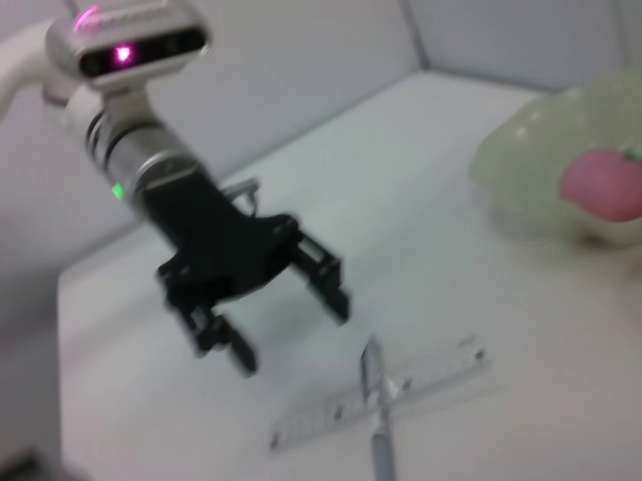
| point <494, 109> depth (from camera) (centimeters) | 70.7 |
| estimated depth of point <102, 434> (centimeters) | 48.9 |
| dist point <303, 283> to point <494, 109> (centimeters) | 32.4 |
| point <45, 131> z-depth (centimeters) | 76.1 |
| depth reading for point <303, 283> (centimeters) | 55.8 |
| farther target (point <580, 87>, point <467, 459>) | point <580, 87> |
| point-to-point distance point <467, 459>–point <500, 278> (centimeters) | 15.6 |
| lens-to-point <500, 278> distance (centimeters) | 45.5 |
